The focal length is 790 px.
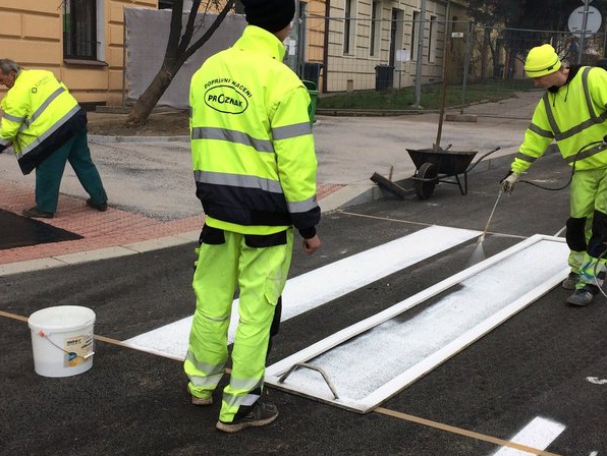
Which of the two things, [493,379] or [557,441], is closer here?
[557,441]

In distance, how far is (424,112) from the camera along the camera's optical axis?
69.4ft

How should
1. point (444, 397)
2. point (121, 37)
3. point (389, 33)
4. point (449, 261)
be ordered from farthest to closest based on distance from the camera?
1. point (389, 33)
2. point (121, 37)
3. point (449, 261)
4. point (444, 397)

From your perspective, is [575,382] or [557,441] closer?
[557,441]

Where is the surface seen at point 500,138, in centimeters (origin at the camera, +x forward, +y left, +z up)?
(1561, -384, 174)

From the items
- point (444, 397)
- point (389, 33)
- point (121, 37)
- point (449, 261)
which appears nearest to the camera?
point (444, 397)

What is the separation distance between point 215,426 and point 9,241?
159 inches

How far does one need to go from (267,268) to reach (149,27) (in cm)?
1404

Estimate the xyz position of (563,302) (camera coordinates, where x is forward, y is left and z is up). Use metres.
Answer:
(5.67, -1.83, -0.52)

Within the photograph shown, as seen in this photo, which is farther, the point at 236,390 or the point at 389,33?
the point at 389,33

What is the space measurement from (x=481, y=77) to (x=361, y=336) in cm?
2016

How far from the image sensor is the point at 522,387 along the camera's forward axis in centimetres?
418

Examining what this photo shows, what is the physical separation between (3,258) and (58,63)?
9.47 meters

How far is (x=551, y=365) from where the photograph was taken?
449 centimetres

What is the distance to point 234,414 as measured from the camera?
11.7ft

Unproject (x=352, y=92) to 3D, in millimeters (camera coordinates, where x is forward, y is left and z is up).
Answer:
(26600, -1648, 4557)

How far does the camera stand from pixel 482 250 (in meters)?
6.85

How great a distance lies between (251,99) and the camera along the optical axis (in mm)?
3326

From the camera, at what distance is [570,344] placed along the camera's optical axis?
4.84 meters

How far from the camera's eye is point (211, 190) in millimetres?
3444

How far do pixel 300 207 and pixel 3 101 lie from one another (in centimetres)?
471

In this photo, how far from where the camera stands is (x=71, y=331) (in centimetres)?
403

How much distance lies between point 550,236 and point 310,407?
15.3ft
